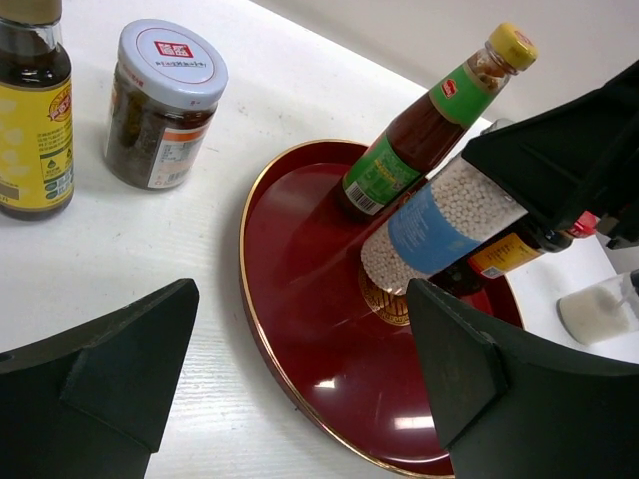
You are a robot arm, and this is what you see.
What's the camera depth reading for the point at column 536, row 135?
Close to 20.5 centimeters.
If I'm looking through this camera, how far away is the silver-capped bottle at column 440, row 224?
Estimated at 27.5 centimeters.
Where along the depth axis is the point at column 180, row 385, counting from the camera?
22.5 centimeters, roughly.
